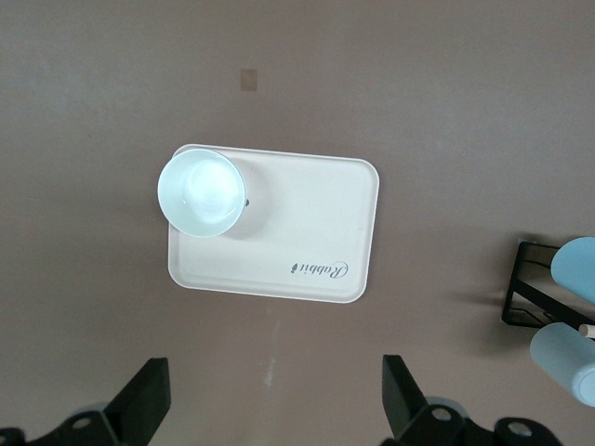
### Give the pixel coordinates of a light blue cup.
(576,264)

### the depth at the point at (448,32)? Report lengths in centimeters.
49.2 cm

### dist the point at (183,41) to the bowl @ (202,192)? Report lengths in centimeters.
21.4 cm

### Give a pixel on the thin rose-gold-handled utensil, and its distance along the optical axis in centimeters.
I don't see any thin rose-gold-handled utensil in this image.

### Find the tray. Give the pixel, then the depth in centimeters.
(307,223), 54.5 cm

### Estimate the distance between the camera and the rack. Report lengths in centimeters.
50.7 cm

